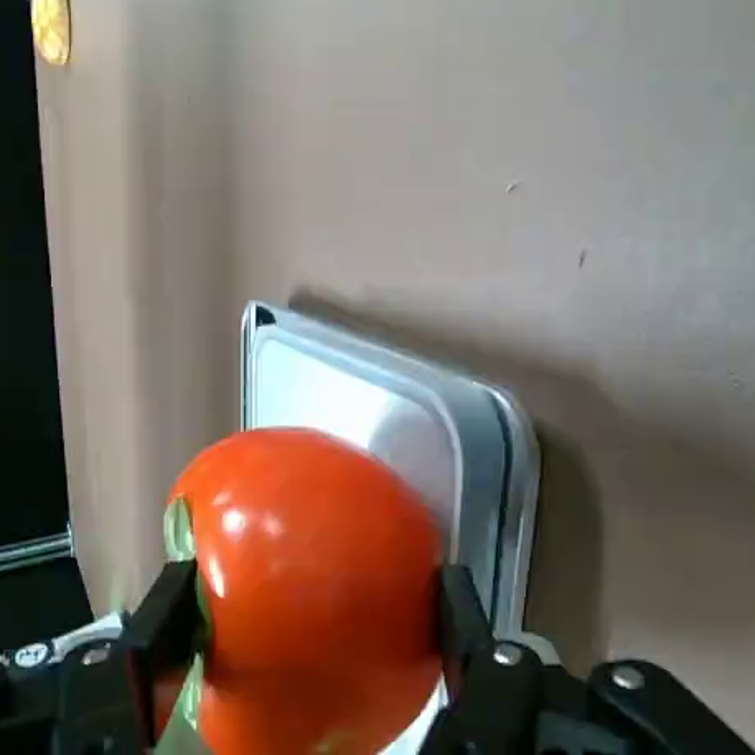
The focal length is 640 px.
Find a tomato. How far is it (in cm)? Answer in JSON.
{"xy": [318, 581], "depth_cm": 12.9}
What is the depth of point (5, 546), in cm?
125.7
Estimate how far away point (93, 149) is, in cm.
72.7
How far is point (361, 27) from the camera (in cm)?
24.6
